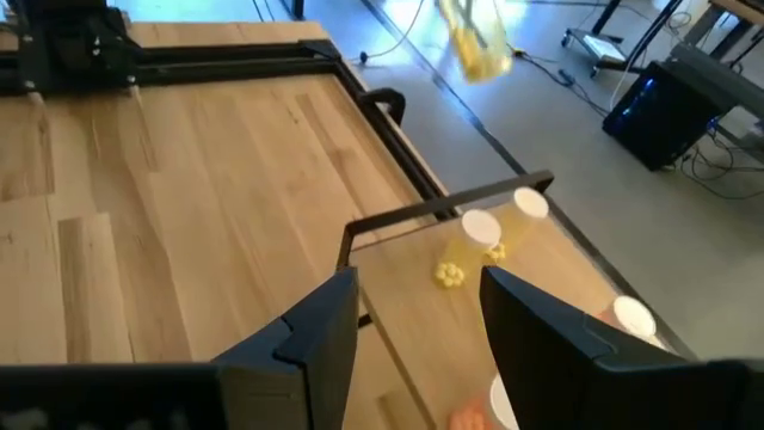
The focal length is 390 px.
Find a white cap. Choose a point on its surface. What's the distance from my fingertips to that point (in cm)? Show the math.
Where the fingertips would meet: pixel (427, 280), depth ~ 10.9 cm
White cap: pixel (531, 203), depth ~ 26.9 cm
Ahead = object depth - fingertip depth = 26.9 - 10.9 = 16.0 cm
Right of the fingertips ~ 8.8 cm
Down from the fingertips ~ -2.6 cm
Distance = sqrt(ahead**2 + right**2 + down**2) = sqrt(16.0**2 + 8.8**2 + (-2.6)**2) = 18.4 cm
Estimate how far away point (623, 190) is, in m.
2.185
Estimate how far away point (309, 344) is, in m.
0.063
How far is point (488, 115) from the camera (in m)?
2.343
